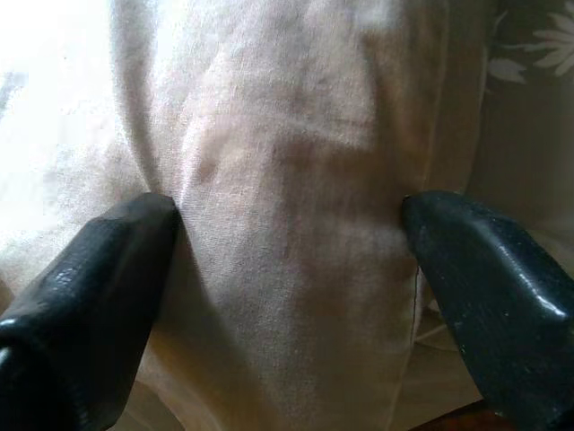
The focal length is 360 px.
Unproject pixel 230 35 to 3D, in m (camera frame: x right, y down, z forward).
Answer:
(-0.016, -0.050, 0.101)

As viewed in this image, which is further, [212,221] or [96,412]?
[212,221]

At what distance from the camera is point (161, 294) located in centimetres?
8.7

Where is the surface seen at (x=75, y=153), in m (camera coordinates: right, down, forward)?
(-0.065, -0.018, 0.110)

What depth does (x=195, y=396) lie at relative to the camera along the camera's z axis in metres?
0.092

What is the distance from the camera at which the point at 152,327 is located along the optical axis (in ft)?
0.266

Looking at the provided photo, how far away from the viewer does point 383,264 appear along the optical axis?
0.310 feet

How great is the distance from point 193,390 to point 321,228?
0.171ft

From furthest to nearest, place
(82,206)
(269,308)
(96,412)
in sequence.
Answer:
1. (82,206)
2. (269,308)
3. (96,412)

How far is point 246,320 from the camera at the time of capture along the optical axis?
8.6 centimetres

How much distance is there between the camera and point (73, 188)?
0.356ft

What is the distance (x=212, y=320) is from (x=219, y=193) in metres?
0.031

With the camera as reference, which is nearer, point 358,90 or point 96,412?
point 96,412

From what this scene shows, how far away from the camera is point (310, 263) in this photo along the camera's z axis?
8.9 cm

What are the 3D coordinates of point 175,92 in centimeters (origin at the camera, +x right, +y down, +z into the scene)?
(-3.2, -3.5, 10.3)

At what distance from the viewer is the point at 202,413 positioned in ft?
0.310

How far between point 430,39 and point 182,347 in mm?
107

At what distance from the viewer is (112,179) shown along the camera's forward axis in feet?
0.345

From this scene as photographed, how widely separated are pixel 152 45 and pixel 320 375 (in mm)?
104

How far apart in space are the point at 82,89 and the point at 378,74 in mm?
90

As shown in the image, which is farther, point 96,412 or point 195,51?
point 195,51

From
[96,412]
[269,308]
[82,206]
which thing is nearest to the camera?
[96,412]

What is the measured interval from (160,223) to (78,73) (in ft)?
0.220
